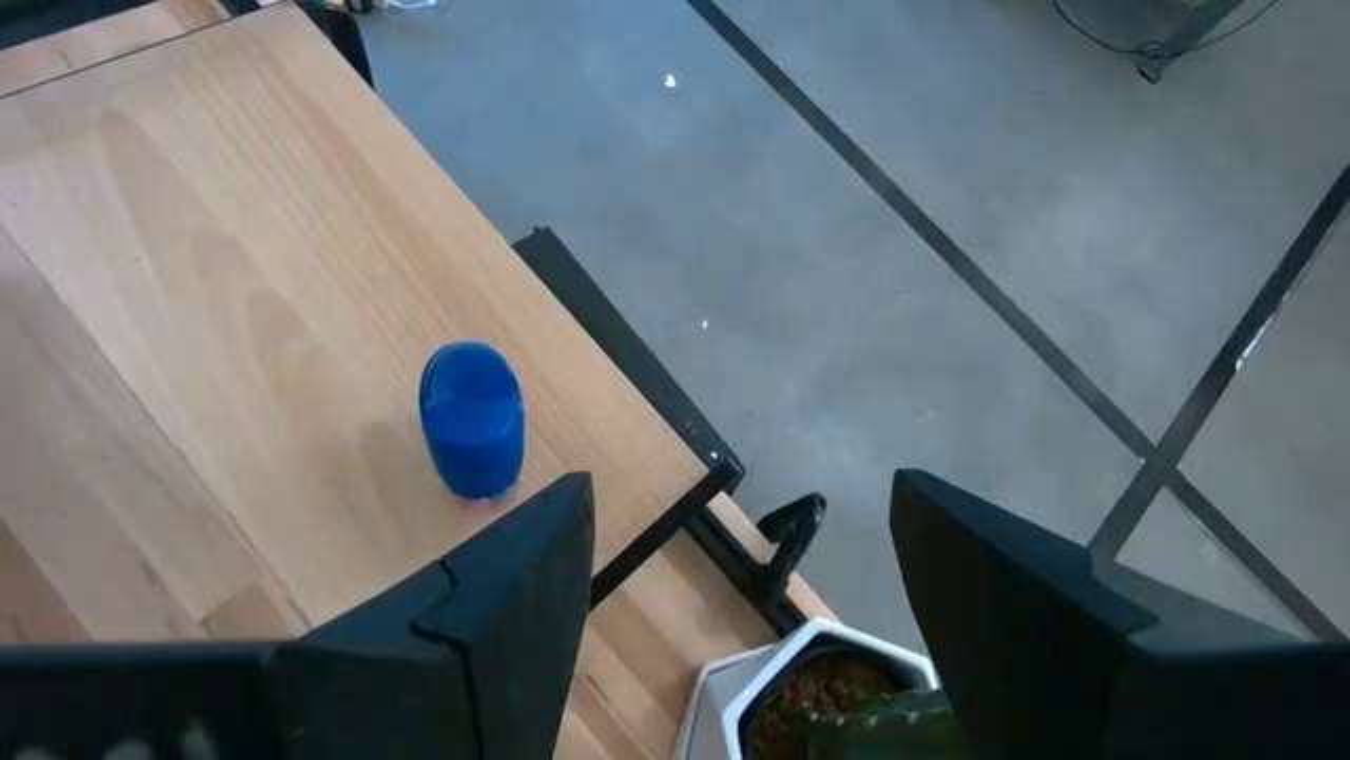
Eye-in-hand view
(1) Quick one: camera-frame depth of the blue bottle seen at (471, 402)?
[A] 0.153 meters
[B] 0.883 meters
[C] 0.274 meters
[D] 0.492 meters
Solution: [C]
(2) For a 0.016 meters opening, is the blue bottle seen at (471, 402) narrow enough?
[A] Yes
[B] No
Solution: [B]
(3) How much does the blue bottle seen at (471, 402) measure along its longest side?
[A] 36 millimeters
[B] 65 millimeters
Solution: [B]
